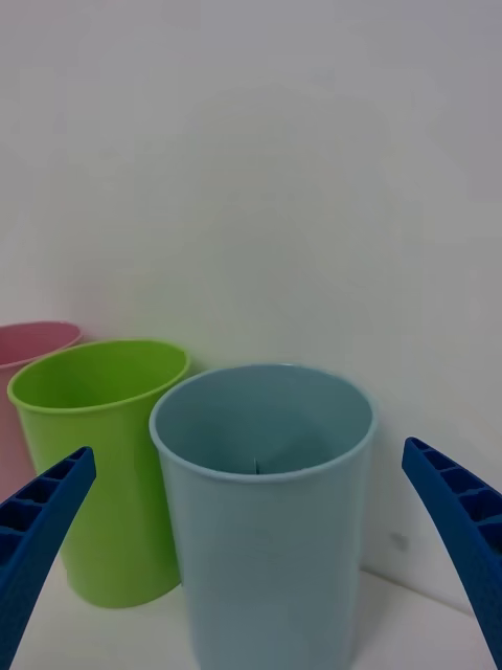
Question: How far away does the spot at (143, 347) sit from the point where this was shot?
Answer: around 46.0 centimetres

Question: What's the depth of the spot at (273, 290) in this frame?
Answer: around 38.1 centimetres

Question: How far from the camera would you say the light blue bin located at (272, 523) is? It may not be in the frame, in which case answer 'None'.
Answer: around 24.5 centimetres

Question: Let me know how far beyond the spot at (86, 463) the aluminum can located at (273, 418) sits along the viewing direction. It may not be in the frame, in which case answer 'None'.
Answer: None

